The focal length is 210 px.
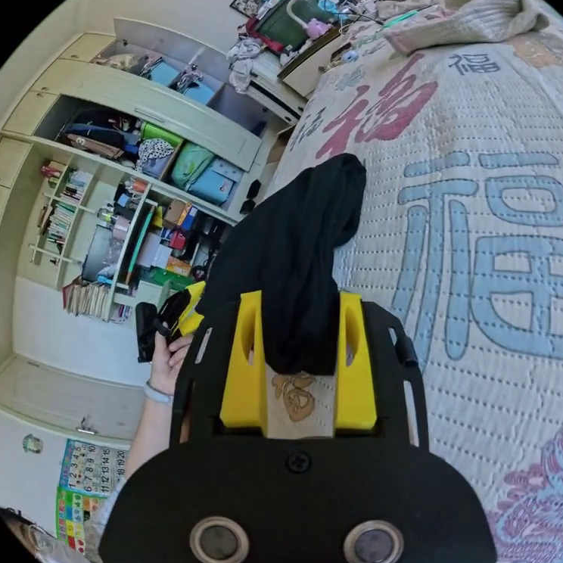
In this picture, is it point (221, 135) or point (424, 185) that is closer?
point (424, 185)

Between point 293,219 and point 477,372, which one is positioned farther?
point 293,219

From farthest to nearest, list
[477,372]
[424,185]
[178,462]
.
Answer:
1. [424,185]
2. [477,372]
3. [178,462]

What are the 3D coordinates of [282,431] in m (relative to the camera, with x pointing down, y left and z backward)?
(0.127, 0.002, -0.153)

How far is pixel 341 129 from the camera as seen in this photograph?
0.25m

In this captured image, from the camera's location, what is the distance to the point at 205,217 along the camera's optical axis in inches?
60.88

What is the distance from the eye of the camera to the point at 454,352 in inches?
3.16

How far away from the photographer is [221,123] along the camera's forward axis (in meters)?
1.46

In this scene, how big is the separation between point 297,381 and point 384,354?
0.10m

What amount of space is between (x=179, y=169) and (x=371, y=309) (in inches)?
72.61

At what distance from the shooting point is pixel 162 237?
66.31 inches

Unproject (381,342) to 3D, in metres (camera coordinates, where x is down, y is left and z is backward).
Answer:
(0.025, -0.040, -0.078)

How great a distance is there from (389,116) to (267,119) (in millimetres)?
2165

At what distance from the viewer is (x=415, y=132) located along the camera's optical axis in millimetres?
138

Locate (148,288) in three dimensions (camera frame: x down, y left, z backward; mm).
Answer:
(40, 1004, -1443)

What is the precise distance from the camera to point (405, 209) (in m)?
0.13

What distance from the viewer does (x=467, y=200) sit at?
9.4 centimetres

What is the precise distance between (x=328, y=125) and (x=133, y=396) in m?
2.51

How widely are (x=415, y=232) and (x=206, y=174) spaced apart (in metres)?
1.85

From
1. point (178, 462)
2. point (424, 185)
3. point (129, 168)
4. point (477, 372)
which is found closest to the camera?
point (178, 462)

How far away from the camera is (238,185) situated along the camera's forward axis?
1704 millimetres

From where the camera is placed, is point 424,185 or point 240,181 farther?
point 240,181

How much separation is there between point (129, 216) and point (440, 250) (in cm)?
188.2
